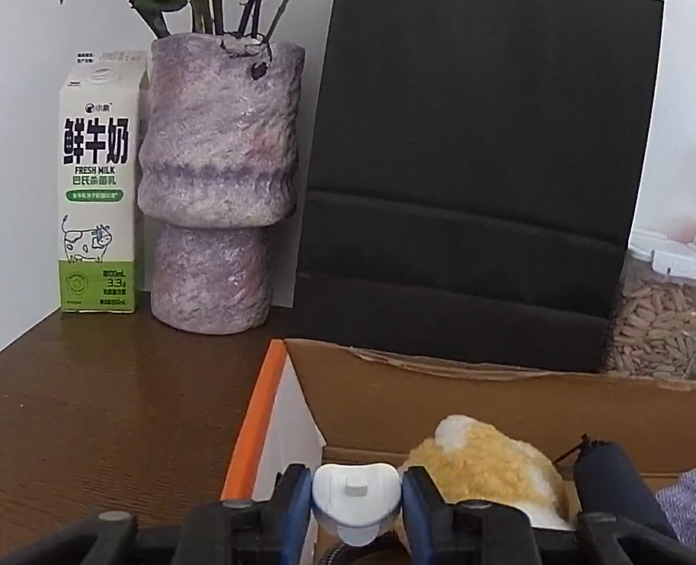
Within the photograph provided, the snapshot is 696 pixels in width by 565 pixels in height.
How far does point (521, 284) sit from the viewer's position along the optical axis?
16.93 inches

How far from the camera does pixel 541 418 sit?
30.6cm

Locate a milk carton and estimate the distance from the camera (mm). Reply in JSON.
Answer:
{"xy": [97, 194], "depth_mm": 453}

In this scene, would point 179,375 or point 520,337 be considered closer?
point 179,375

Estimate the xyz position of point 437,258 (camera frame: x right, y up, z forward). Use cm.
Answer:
(6.8, 1.9, 43.2)

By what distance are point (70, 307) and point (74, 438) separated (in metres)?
0.21

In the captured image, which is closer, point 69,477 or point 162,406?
point 69,477

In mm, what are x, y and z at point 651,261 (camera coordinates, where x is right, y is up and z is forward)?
(243, 22, 412)

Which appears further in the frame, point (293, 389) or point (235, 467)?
point (293, 389)

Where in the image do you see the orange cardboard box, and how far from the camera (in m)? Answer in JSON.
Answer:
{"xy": [256, 415], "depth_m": 0.218}

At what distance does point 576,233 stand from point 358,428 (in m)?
0.23

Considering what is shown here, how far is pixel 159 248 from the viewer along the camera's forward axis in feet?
1.53

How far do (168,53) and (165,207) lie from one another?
0.393ft

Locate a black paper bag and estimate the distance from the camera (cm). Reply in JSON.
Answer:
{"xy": [477, 171], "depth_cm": 41.3}

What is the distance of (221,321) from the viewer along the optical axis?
463 mm

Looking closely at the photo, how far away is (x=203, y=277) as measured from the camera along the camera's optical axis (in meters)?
0.45

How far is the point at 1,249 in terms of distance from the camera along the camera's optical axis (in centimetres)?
57.3

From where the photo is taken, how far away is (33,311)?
0.59 metres

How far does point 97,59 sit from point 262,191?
20.1 centimetres

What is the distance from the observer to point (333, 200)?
0.43 meters
